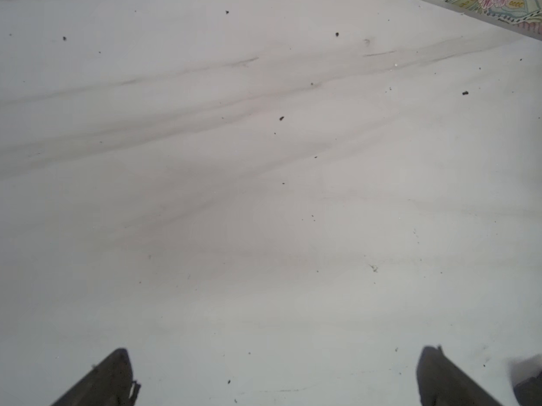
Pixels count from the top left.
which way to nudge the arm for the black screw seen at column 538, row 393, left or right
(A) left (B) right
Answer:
(B) right
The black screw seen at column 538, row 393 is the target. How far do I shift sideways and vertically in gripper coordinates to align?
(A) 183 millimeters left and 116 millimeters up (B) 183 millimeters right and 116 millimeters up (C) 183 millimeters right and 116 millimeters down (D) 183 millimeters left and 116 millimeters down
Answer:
(C) 183 millimeters right and 116 millimeters down
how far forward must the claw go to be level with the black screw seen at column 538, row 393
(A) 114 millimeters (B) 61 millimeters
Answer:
(B) 61 millimeters
